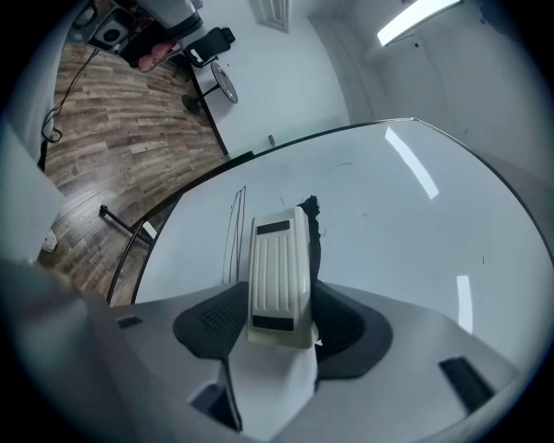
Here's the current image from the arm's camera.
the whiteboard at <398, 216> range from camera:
120 mm
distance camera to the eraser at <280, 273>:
93 mm
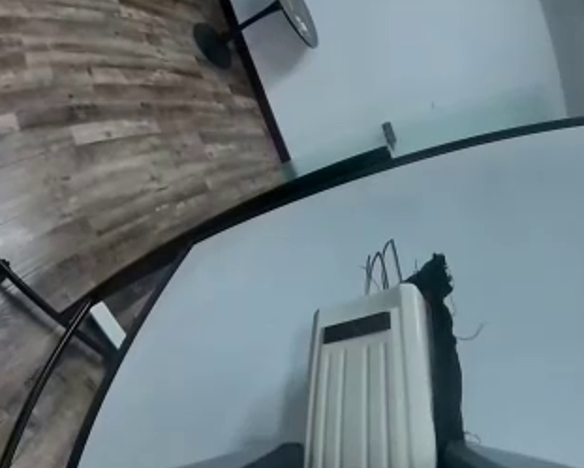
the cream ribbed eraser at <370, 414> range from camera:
79 mm
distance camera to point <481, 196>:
193 mm
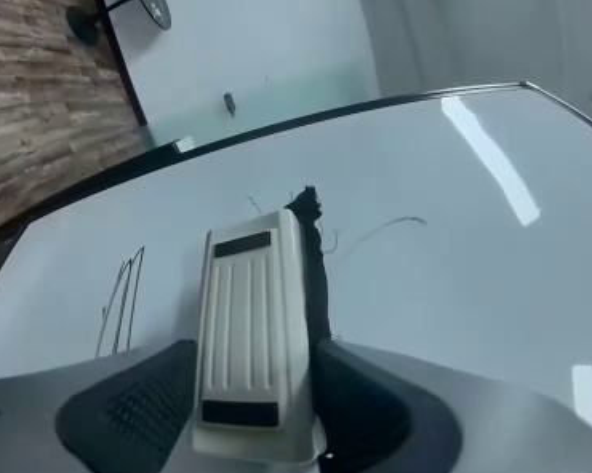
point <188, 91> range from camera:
1932 mm
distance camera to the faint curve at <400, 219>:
159 mm
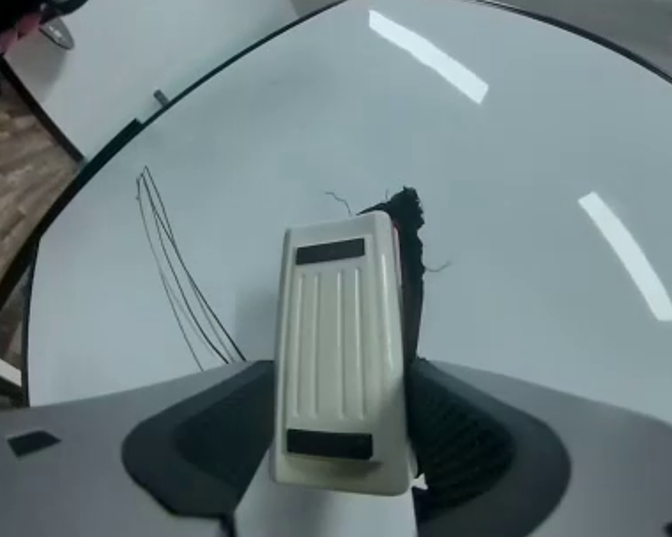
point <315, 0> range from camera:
1817 mm
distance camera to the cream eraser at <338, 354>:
96 mm
